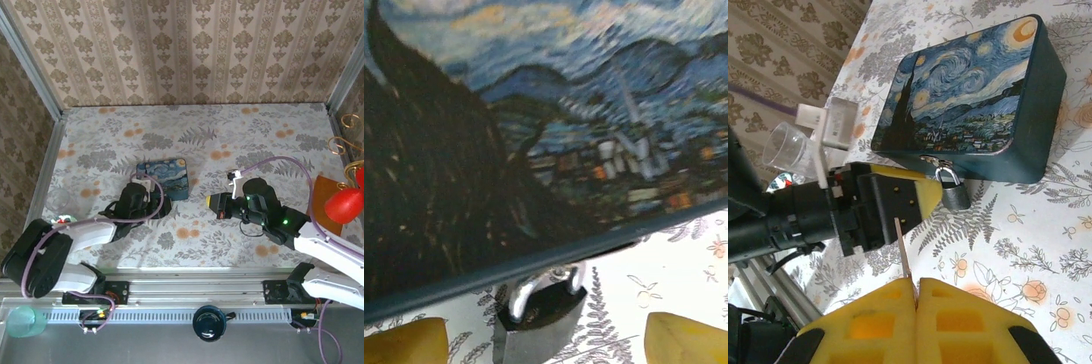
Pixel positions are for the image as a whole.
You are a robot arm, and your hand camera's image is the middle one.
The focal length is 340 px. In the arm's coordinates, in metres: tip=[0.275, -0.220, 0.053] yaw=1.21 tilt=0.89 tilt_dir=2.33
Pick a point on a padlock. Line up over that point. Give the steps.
Padlock: pixel (535, 330)
Going straight down, the gripper lands at: (527, 331)
Offset right in the image ~ 0.003 m
Offset up in the image ~ 0.000 m
Image right, in the arm's axes = (cos(yaw), sin(yaw)) = (cos(1.21), sin(1.21)) = (0.353, 0.936)
Image up, in the arm's axes = (-sin(yaw), cos(yaw)) = (-0.936, 0.353)
Move = offset right * image right + offset up * image up = 0.003 * (0.353, 0.936) + 0.000 * (-0.936, 0.353) = (0.001, 0.003) m
Target = tip + move = (0.275, -0.220) + (0.001, 0.003) = (0.276, -0.217) m
Distance to move = sqrt(0.001**2 + 0.003**2) = 0.003 m
Lined up before moving (within 0.02 m)? 0.003 < 0.02, so yes
